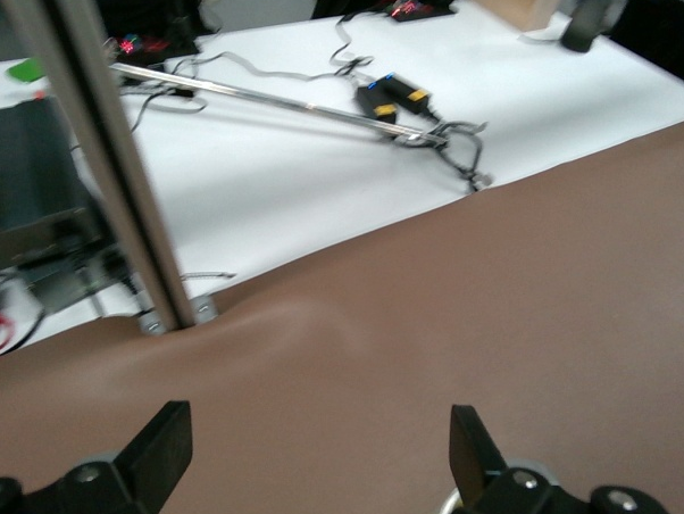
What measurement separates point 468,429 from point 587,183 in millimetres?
731

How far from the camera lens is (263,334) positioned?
506 millimetres

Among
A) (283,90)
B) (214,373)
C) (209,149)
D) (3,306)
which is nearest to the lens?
(214,373)

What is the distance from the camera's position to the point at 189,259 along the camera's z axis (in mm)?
580

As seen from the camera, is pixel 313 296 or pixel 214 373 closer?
pixel 214 373

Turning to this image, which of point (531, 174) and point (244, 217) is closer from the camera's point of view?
point (244, 217)

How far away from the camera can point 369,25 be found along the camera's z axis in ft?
3.495

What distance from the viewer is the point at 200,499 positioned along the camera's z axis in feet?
1.300

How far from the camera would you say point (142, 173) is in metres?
0.353

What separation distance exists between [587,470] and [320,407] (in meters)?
0.279

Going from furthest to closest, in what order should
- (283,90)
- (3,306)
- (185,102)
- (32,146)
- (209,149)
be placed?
(283,90)
(185,102)
(209,149)
(32,146)
(3,306)

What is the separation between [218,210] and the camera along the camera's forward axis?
0.640 metres

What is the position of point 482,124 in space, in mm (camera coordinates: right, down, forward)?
(263, -248, 822)

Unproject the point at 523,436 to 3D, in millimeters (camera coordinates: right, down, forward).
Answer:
(191, 188, 455)

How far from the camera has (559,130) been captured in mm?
841

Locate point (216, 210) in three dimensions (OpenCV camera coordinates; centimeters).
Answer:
(-18.1, -6.6, 64.0)

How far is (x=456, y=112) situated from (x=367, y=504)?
2.313 feet

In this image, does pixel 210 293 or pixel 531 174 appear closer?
pixel 210 293

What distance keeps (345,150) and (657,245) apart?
50.5 centimetres

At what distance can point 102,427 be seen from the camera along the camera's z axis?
16.89 inches

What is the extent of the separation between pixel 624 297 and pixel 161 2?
0.964m

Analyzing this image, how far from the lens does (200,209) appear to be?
63.9cm

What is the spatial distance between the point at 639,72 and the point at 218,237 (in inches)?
41.12
